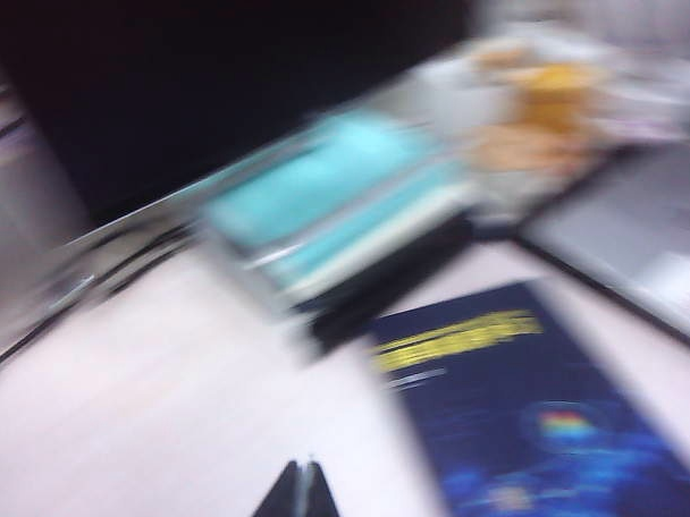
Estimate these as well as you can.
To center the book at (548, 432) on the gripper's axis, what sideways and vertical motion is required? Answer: It's 0.170 meters to the right and 0.247 meters down.
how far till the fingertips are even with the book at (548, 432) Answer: It's 0.251 meters.
